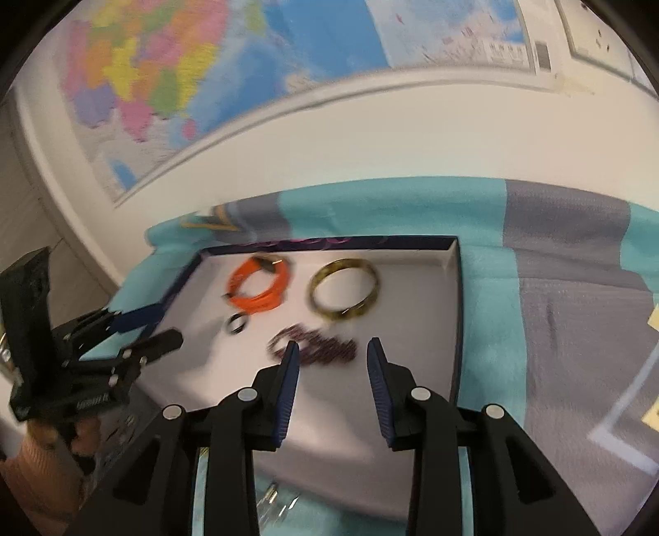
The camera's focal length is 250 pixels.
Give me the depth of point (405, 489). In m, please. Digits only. 0.099
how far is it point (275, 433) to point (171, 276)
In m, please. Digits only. 0.371
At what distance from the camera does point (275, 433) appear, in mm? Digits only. 65
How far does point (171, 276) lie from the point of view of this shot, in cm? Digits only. 34.6
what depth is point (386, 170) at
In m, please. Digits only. 0.235
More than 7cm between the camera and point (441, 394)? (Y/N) Y.
